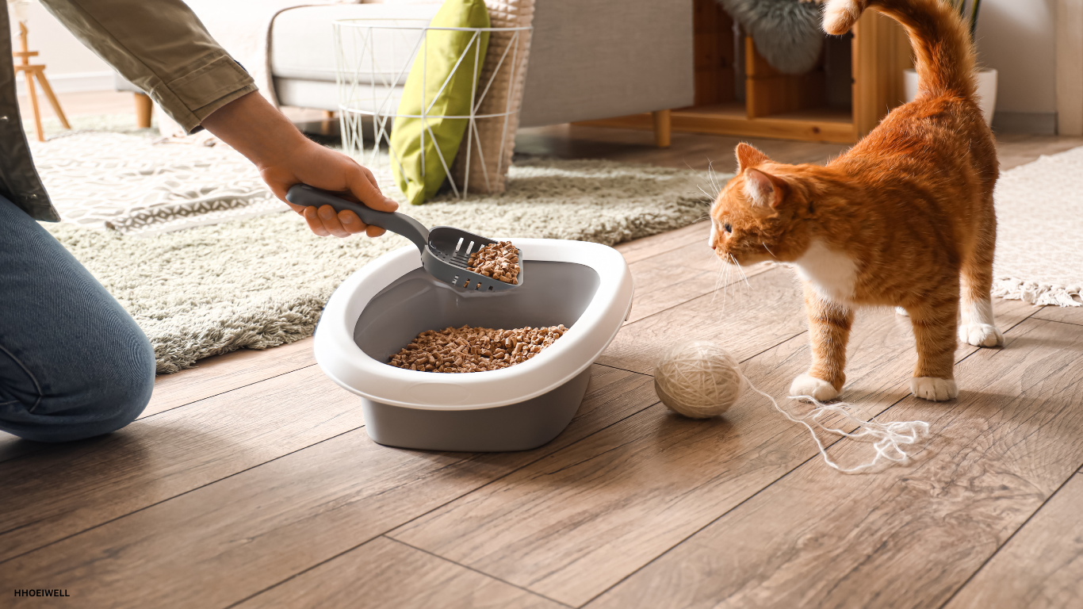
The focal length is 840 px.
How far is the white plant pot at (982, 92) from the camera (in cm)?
290.2
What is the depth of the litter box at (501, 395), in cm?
100.1
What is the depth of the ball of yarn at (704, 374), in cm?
101.3
